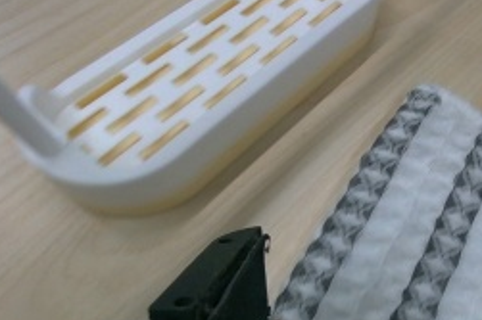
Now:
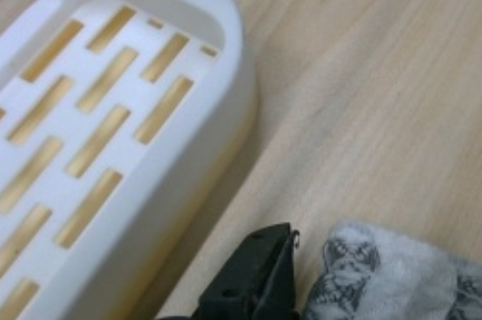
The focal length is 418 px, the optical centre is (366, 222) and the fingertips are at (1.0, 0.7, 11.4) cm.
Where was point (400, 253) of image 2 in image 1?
[455, 104]
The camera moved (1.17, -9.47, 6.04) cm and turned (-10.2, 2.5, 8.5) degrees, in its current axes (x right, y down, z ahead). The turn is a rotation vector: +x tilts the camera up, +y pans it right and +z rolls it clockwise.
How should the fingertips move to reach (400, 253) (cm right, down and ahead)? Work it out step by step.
Same point in image 1: (455, 104)
Lens distortion: small
Without the rotation = (455, 104) rotated by (10.2, -2.5, -8.5) degrees = (417, 8)
Disparity in y = 8 - 253 = -245 px
Pixels from centre = 8 - 222 = -214 px
Depth = (focal length * move down - pixels from centre * move ahead) / disparity = (418 * (-9.47) - (-214) * 6.04) / (-245) = (-3958.46 - (-1292.56)) / (-245) = -2665.9 / (-245) = 10.9 cm
Right of the camera = (x - centre x) * depth / focal length = (400 - 366) * 10.9 / 418 = 0.9 cm
Down from the camera = (y - centre y) * depth / focal length = (253 - 222) * 10.9 / 418 = 0.8 cm
From the fingertips = (right, down, depth) - fingertips = (0.9, 0.8, 10.9) - (1.0, 0.7, 11.4) = (-0.1, 0.1, -0.5) cm
Between the fingers? yes
